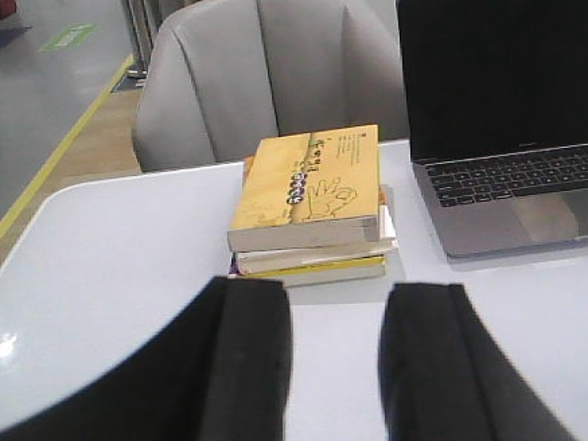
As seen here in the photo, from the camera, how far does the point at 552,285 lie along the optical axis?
59.1 cm

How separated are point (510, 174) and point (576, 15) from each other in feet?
0.668

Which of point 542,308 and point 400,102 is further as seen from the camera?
point 400,102

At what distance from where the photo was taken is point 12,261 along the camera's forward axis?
771 mm

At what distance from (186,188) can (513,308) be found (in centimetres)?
45.5

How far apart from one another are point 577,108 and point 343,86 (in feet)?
1.455

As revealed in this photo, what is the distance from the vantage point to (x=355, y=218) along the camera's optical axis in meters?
0.611

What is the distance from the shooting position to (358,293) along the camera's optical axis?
0.624 metres

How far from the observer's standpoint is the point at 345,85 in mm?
1130

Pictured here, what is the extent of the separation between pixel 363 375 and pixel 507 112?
1.370 feet

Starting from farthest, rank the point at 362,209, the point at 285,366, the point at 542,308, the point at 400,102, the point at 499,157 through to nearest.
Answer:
1. the point at 400,102
2. the point at 499,157
3. the point at 362,209
4. the point at 542,308
5. the point at 285,366

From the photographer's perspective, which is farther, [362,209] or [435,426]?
[362,209]

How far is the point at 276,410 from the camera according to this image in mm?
86

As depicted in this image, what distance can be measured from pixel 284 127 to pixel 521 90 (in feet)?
1.650

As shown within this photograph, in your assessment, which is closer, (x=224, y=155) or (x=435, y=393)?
(x=435, y=393)

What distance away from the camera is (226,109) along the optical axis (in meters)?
1.143

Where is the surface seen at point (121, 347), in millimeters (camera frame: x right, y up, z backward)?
(-153, -112, -613)

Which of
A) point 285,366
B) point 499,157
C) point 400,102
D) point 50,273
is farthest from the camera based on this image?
point 400,102

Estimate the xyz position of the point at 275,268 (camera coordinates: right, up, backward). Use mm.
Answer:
(-18, -46, -644)

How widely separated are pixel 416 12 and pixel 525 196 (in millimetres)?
247

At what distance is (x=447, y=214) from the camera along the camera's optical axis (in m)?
0.700

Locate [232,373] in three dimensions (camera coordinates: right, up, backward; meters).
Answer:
(-0.008, -0.020, -0.091)

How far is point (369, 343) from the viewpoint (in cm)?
56.5
